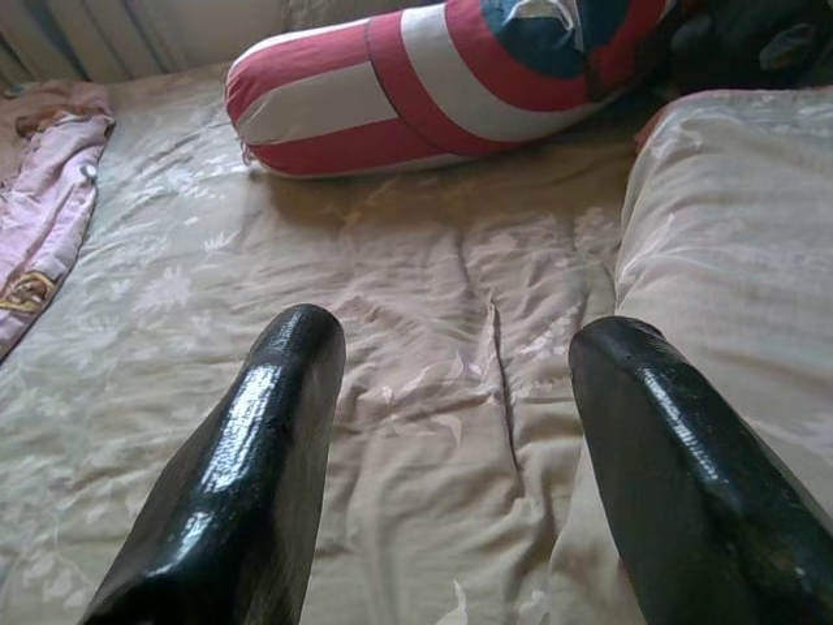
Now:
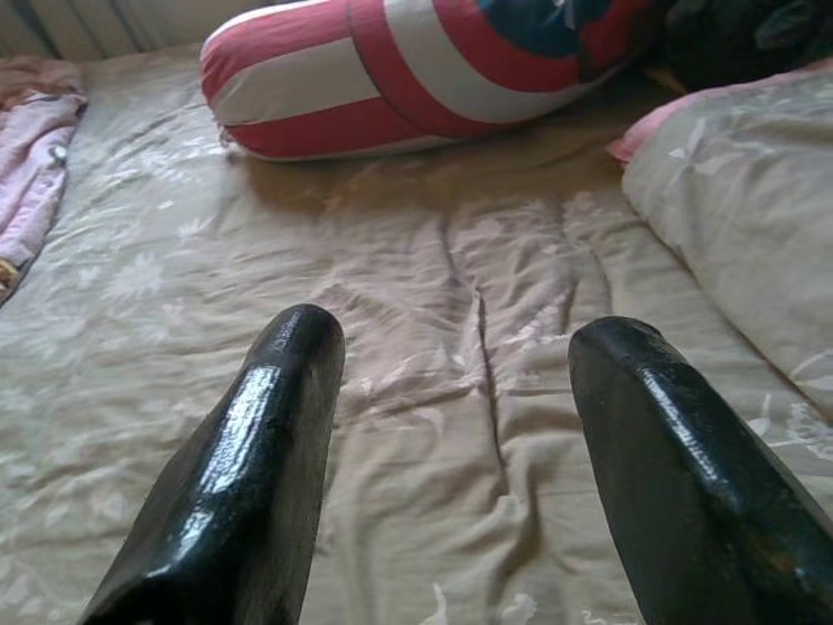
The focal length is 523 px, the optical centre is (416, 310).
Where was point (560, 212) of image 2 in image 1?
[571, 227]
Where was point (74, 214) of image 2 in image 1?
[105, 229]
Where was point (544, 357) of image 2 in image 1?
[558, 366]
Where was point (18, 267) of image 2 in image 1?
[54, 281]
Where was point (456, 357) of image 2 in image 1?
[472, 366]
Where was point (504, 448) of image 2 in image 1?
[519, 453]
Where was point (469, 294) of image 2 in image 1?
[484, 306]
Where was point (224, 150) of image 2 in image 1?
[246, 168]
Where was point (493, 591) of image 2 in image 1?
[511, 588]
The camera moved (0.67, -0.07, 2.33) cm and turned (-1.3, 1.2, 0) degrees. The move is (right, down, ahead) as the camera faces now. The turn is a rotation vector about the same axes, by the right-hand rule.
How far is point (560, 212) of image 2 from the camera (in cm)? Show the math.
Match in image 1: (571, 227)
Lens distortion: small
With the camera's turn undone = (571, 227) rotated by (1.3, -1.2, 0) degrees = (560, 215)
Parallax in y = 215 - 212 = 3 px, too small to triangulate
Depth by eye ≈ 61.9 cm
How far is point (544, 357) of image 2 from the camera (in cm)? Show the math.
Match in image 1: (558, 366)
Lens distortion: small
With the camera's turn undone = (558, 366) rotated by (1.3, -1.2, 0) degrees = (546, 354)
Parallax in y = 354 - 357 = -3 px, too small to triangulate
Depth by eye ≈ 46.3 cm
